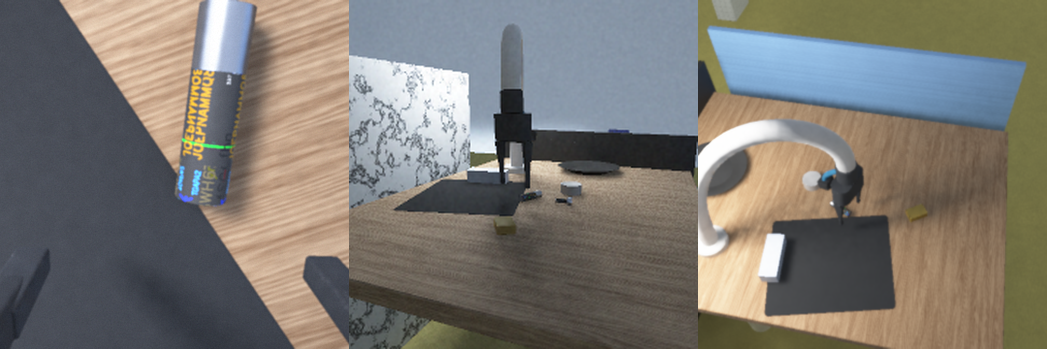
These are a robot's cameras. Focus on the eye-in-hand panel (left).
pre-approach gripper alignment for the battery	Right by 1 centimeter and up by 4 centimeters.
